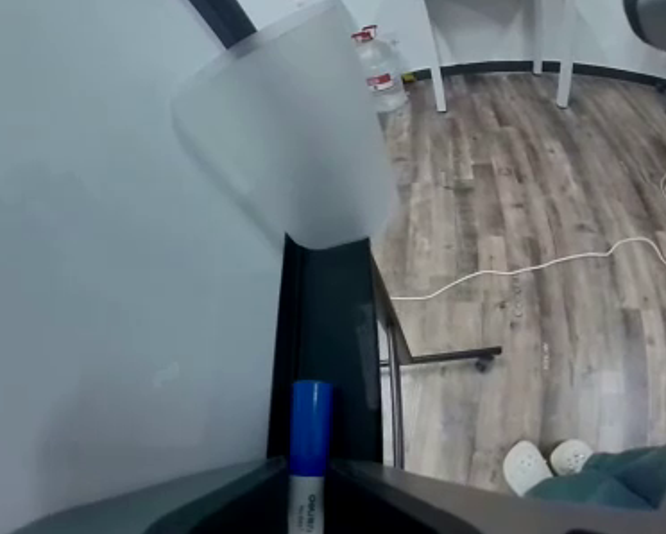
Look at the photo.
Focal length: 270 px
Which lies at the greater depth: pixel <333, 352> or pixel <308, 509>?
pixel <333, 352>
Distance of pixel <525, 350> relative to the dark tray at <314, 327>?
95.7 cm
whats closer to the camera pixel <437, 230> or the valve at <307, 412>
This photo doesn't show any valve.
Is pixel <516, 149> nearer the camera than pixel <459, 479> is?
no
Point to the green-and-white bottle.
No green-and-white bottle in view, so I can't say.
